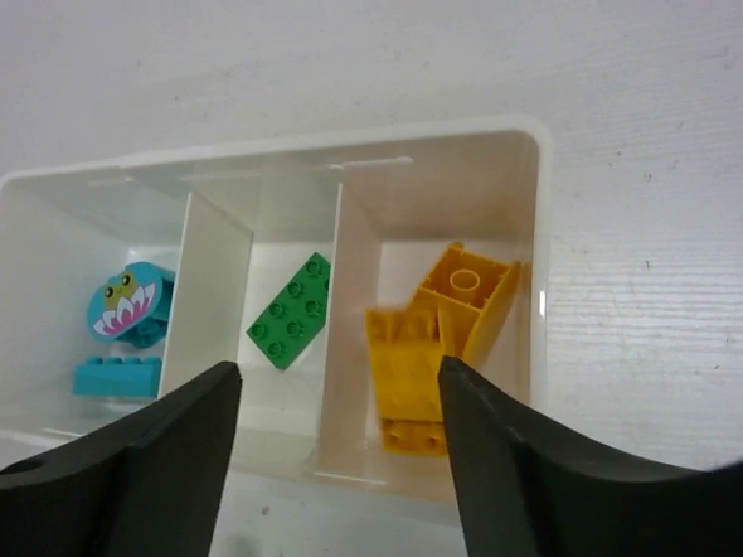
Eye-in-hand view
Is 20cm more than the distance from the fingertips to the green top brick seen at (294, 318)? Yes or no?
yes
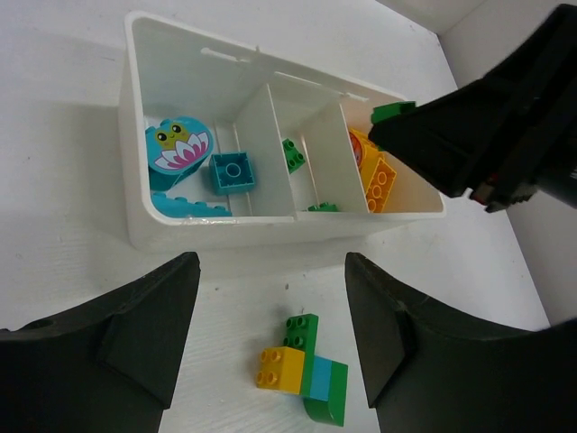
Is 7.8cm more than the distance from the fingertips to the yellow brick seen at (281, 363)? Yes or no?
no
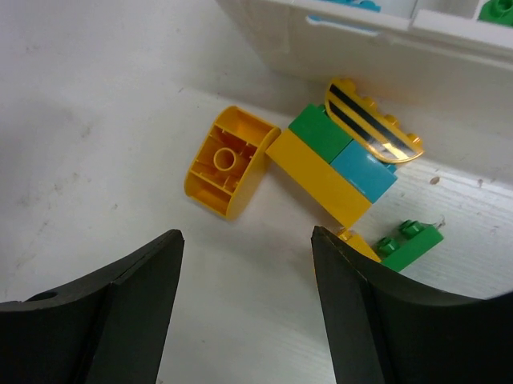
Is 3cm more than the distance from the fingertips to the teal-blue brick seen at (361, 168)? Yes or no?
no
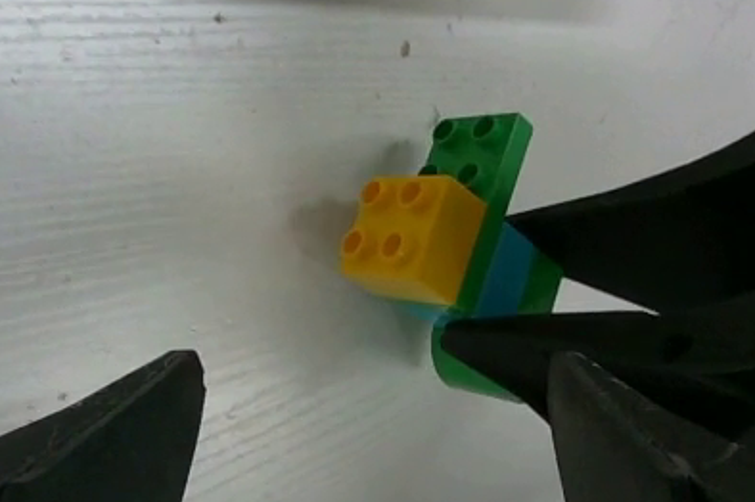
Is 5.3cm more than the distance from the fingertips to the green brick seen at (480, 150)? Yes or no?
no
